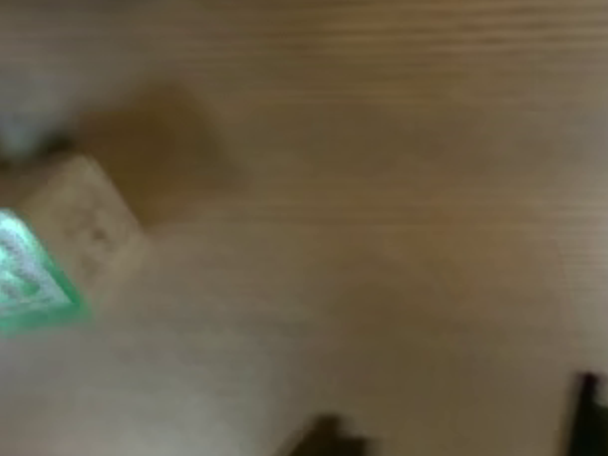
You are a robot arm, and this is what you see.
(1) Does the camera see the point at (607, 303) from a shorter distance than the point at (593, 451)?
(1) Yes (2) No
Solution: (2) No
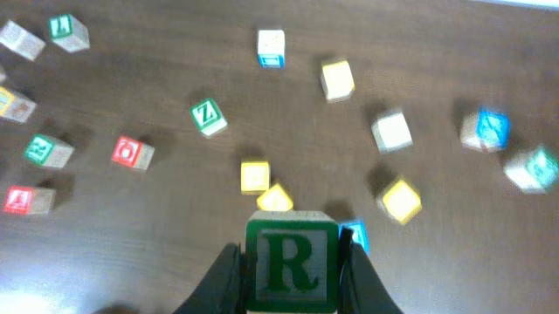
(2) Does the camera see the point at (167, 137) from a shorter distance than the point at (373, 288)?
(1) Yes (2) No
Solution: (2) No
